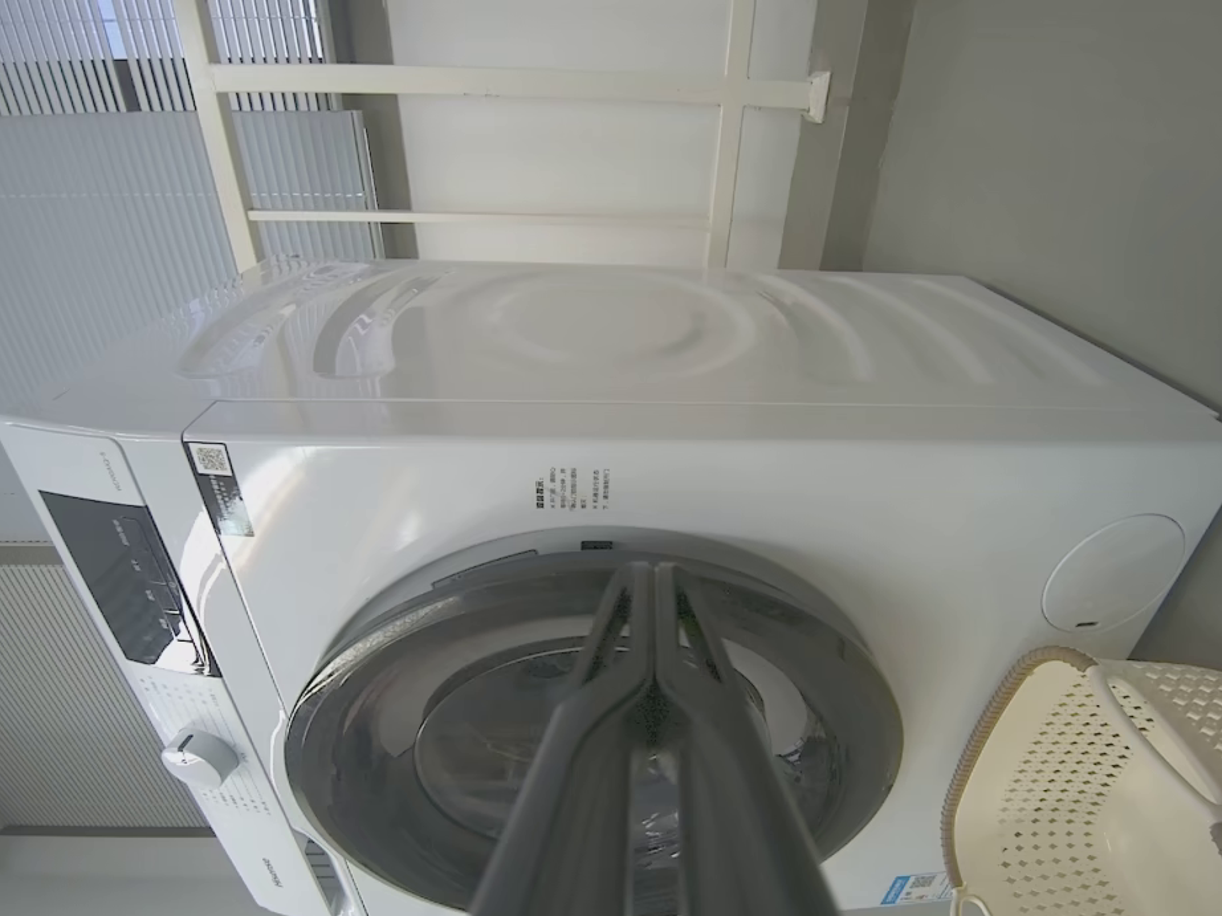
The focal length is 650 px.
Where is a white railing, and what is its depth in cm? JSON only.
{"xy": [725, 90], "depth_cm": 97.3}
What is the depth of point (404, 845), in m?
0.526
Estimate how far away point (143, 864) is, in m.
1.683
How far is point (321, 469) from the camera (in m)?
0.376
